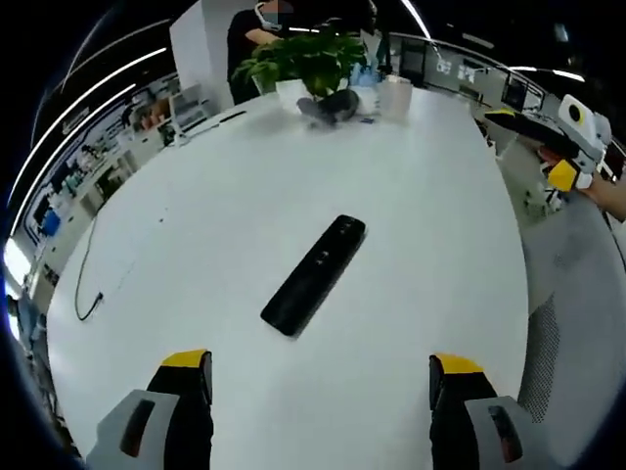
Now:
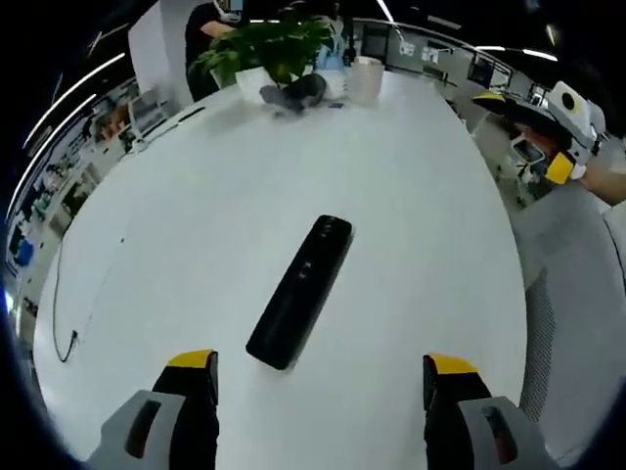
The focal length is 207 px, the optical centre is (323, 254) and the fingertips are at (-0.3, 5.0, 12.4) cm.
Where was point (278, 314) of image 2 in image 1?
[292, 289]
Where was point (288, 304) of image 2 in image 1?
[302, 282]
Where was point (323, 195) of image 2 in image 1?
[345, 199]
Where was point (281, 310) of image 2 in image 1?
[295, 287]
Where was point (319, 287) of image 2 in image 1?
[330, 273]
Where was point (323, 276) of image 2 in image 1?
[335, 265]
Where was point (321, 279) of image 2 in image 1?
[333, 267]
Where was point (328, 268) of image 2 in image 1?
[340, 259]
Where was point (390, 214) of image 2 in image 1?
[403, 221]
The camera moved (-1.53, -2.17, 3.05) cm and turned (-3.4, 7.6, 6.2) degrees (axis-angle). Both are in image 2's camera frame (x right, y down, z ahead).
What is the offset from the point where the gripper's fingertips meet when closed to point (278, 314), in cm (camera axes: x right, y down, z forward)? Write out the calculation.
Same point in image 1: (292, 289)
Lens distortion: small
Without the rotation = (292, 289) rotated by (3.4, -7.6, -6.2) degrees = (267, 282)
Shift in y = 282 - 314 = -32 px
Pixels from centre = 282 - 254 = 28 px
Depth = (focal length * move down - pixels from centre * move ahead) / shift = (207 * (-2.17) - 28 * 3.05) / (-32) = (-449.19 - 85.4) / (-32) = -534.59 / (-32) = 16.7 cm
Right of the camera: about -3.8 cm
Down from the camera: about 5.1 cm
From the fingertips = (right, down, depth) - fingertips = (-3.8, 5.1, 16.7) - (-0.3, 5.0, 12.4) = (-3.5, 0.1, 4.3) cm
Between the fingers? no
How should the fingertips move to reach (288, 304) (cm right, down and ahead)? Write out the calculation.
Same point in image 1: (302, 282)
Lens distortion: small
Without the rotation = (302, 282) rotated by (3.4, -7.6, -6.2) degrees = (277, 274)
Shift in y = 274 - 304 = -30 px
Pixels from centre = 274 - 254 = 20 px
Depth = (focal length * move down - pixels from centre * move ahead) / shift = (207 * (-2.17) - 20 * 3.05) / (-30) = (-449.19 - 61) / (-30) = -510.19 / (-30) = 17.0 cm
Right of the camera: about -3.0 cm
Down from the camera: about 4.2 cm
From the fingertips = (right, down, depth) - fingertips = (-3.0, 4.2, 17.0) - (-0.3, 5.0, 12.4) = (-2.7, -0.8, 4.6) cm
Between the fingers? no
